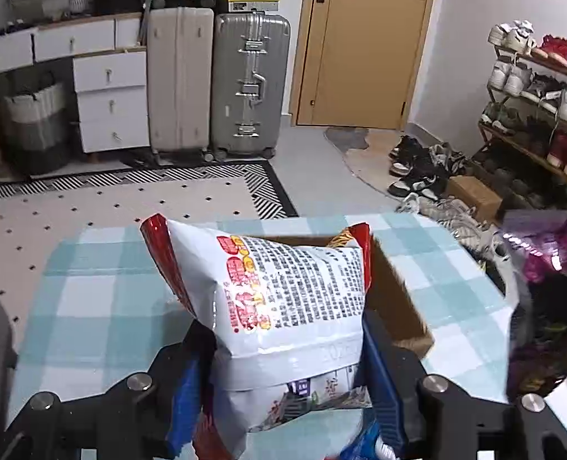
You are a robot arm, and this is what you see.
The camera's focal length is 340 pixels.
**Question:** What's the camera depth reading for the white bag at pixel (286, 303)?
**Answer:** 0.3 ft

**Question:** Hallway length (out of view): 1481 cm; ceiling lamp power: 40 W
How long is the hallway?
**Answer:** The hallway is 1481 cm long.

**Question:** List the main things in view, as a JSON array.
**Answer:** ["snack bag", "cardboard box", "checked tablecloth", "suitcases", "white drawers", "door", "shoes", "shoe rack", "gripper"]

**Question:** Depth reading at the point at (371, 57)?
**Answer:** 7.2 ft

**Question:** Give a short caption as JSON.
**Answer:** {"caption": "A gripper holds up a shiny packet above a checked table in a room"}

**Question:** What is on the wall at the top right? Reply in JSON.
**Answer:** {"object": "shoe rack"}

